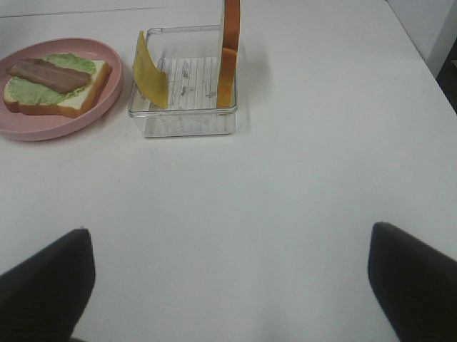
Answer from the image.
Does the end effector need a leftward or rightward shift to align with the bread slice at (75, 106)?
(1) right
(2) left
2

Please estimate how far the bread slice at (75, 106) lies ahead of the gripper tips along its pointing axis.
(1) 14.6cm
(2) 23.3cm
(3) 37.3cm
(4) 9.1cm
3

